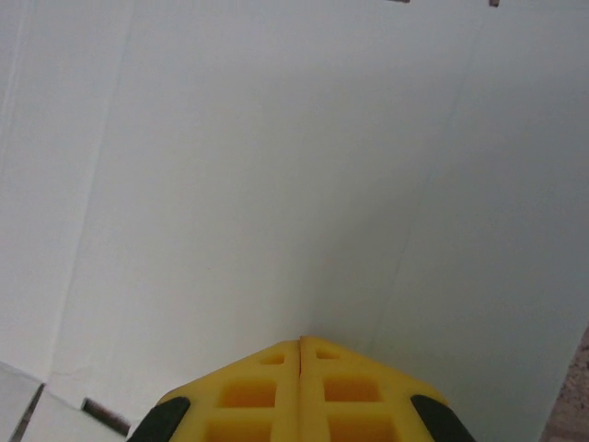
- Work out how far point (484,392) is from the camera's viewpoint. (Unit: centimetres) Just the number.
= 9
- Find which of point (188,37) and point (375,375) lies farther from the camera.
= point (188,37)
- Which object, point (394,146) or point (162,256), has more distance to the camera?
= point (162,256)
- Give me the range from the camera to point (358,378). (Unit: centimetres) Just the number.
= 7
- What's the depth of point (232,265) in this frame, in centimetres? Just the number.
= 11
